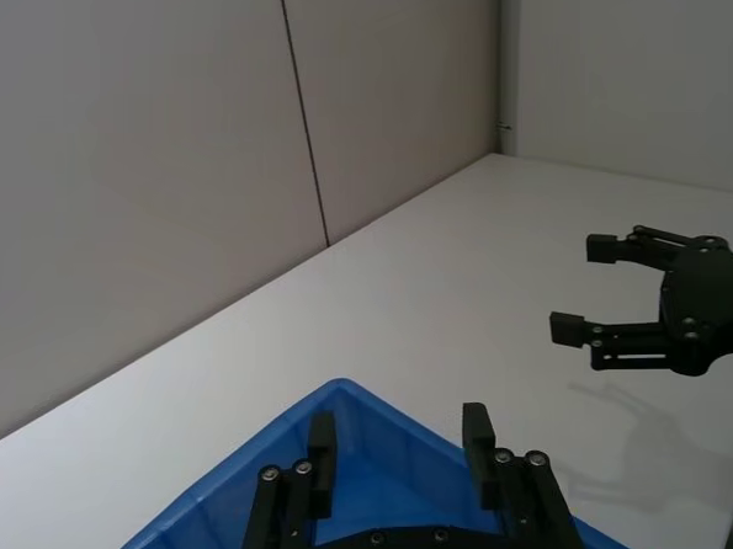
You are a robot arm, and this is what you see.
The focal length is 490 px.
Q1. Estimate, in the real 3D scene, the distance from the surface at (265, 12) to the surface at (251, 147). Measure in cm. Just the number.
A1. 13.9

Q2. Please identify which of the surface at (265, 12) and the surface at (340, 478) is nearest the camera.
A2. surface at (340, 478)

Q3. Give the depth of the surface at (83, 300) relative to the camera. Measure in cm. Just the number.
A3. 45.8

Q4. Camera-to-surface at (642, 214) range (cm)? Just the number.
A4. 64.6

